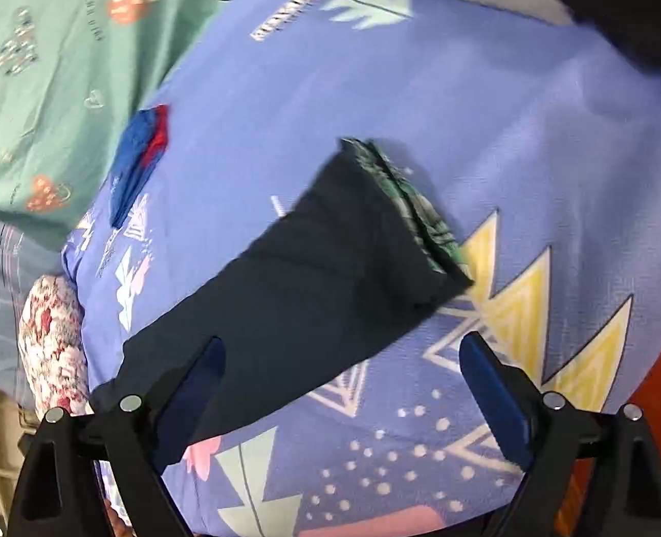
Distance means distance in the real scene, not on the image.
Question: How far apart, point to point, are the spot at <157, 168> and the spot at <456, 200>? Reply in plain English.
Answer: Taking depth into account, the spot at <157, 168> and the spot at <456, 200> are 50.9 centimetres apart.

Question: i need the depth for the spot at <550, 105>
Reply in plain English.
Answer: The camera is separated from the spot at <550, 105> by 12.0 centimetres.

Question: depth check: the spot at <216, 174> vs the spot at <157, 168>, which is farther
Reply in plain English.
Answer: Out of the spot at <216, 174> and the spot at <157, 168>, the one further from the camera is the spot at <157, 168>.

